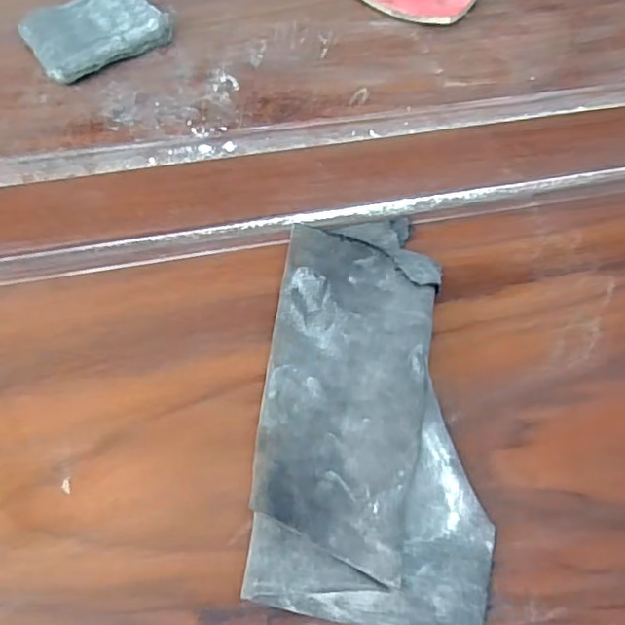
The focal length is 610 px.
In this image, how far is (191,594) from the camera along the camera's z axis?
1.127 ft

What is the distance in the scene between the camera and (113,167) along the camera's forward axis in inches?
17.86

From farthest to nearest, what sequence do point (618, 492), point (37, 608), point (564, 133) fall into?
point (564, 133) → point (618, 492) → point (37, 608)

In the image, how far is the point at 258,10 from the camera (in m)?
0.52

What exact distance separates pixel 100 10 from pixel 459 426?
43.1cm

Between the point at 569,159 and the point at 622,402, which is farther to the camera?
the point at 569,159

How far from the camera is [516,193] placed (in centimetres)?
46.2

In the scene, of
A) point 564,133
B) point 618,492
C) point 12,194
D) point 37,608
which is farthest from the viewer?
point 564,133

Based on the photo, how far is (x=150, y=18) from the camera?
1.597 feet

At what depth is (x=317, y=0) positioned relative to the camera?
1.719ft

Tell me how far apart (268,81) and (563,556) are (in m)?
0.39

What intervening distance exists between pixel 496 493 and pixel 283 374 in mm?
144

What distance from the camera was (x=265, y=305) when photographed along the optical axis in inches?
16.31

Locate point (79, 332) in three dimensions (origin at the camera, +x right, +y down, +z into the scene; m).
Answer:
(-0.150, 0.012, 0.396)

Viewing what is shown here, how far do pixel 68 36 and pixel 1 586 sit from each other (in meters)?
0.39

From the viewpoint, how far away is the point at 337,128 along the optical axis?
47.7 centimetres

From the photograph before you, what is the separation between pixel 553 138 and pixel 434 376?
0.23 meters

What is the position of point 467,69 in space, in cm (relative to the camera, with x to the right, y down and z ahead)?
(13.3, -20.8, 50.8)

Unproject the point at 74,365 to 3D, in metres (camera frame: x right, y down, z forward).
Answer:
(-0.150, 0.033, 0.388)

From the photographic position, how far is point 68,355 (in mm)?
390

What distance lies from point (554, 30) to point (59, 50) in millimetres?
425

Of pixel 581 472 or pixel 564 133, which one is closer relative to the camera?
pixel 581 472

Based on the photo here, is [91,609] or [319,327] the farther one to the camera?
[319,327]
